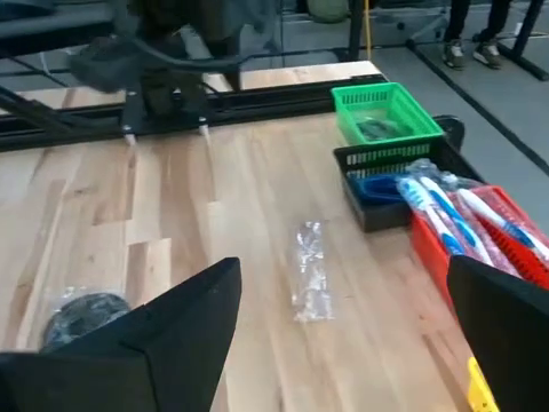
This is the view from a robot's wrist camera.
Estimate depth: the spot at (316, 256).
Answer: about 40.6cm
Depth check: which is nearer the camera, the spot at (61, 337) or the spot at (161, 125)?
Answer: the spot at (61, 337)
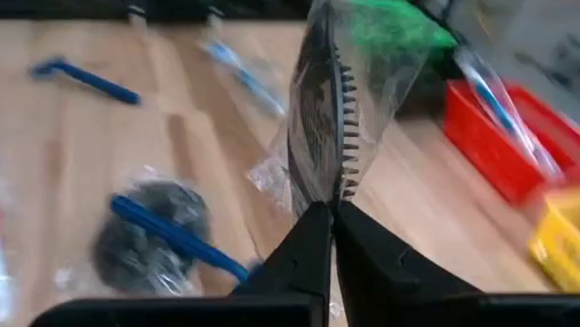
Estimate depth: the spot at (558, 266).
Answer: about 29.7cm
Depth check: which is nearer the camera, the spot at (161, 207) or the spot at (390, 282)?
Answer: the spot at (390, 282)
